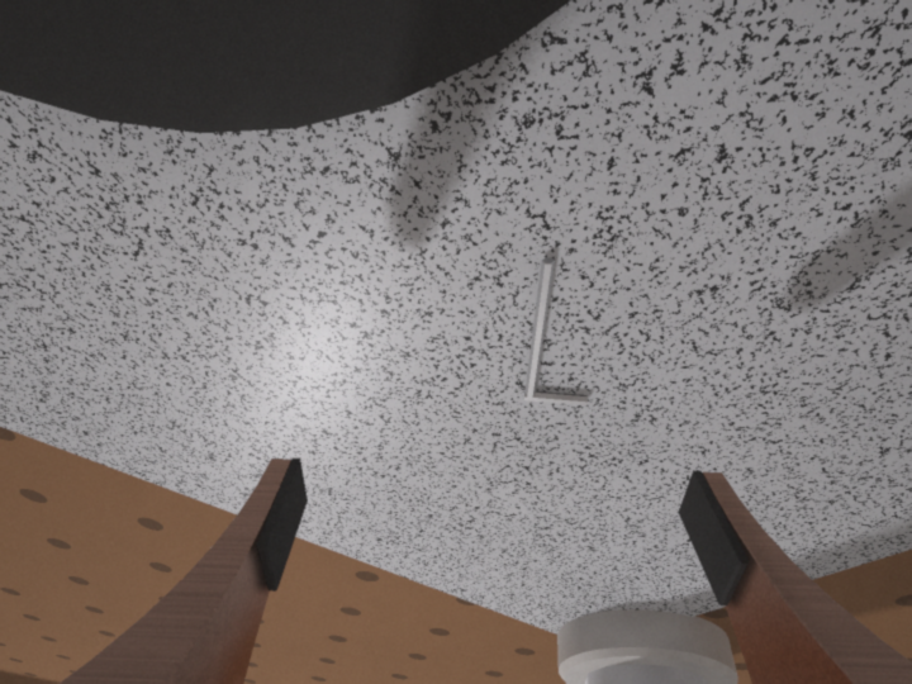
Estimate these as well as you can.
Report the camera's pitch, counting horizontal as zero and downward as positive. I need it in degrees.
Approximately 47°.
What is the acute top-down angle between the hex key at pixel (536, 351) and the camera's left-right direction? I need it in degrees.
Approximately 90°.
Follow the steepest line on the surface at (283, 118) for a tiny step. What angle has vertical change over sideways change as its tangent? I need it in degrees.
Approximately 0°.
